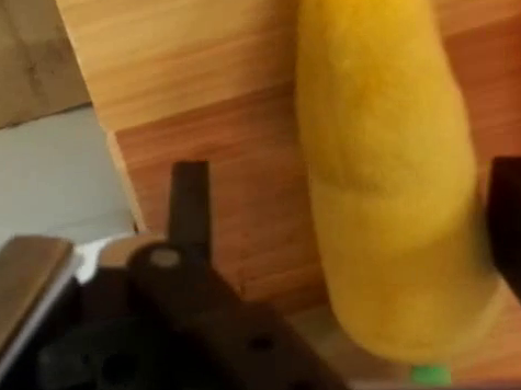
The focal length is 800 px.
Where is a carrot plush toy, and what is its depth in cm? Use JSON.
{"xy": [382, 107], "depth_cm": 14.8}
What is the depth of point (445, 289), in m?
0.156
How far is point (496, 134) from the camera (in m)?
0.190
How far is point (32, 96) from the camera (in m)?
0.289
